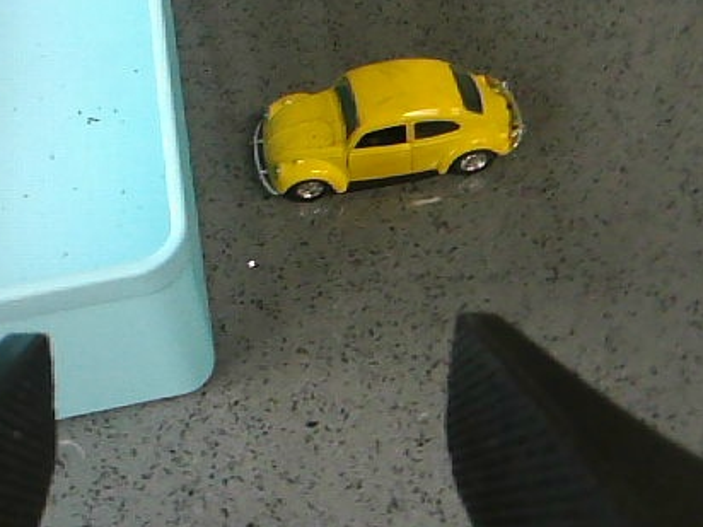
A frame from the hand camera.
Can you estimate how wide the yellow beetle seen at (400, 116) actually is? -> around 4.8 centimetres
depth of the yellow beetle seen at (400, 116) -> around 33.2 centimetres
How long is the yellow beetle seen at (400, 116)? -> around 11.3 centimetres
